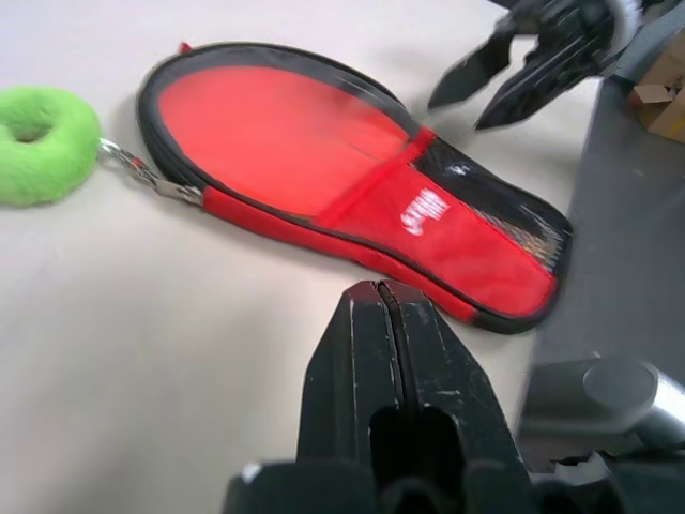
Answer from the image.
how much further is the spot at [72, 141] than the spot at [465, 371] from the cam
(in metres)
Taking the spot at [465, 371] as the reference, the spot at [72, 141] is farther away by 0.135 m.

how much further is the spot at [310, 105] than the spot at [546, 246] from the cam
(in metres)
Taking the spot at [546, 246] as the reference, the spot at [310, 105] is farther away by 0.040 m.

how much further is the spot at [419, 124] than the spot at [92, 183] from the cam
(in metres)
Taking the spot at [92, 183] as the reference, the spot at [419, 124] is farther away by 0.095 m.

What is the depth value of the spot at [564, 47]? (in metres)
As far as I can tell, the spot at [564, 47] is 0.249 m from the camera.

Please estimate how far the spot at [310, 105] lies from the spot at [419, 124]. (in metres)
The straight-line distance between the spot at [310, 105] and the spot at [419, 124] is 0.080 m.

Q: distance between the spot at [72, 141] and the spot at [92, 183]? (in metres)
A straight line from the spot at [72, 141] to the spot at [92, 183] would be 0.022 m long.

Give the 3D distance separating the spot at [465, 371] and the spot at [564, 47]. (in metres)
Going straight from the spot at [465, 371] to the spot at [564, 47] covers 0.260 m.

